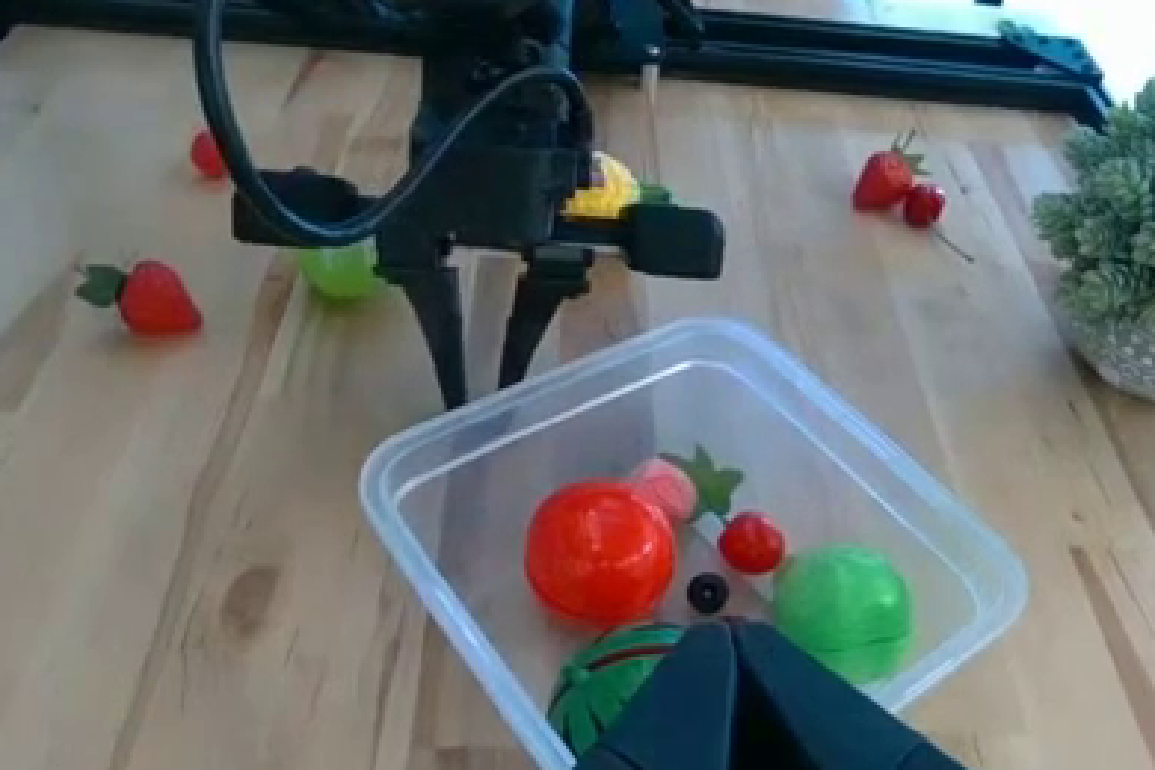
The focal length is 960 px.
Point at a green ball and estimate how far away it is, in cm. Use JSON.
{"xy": [845, 608], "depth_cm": 30.5}
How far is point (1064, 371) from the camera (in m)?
0.503
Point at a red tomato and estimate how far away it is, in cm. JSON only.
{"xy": [602, 540], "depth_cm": 33.0}
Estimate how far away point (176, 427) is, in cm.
40.5
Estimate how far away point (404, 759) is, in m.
0.322
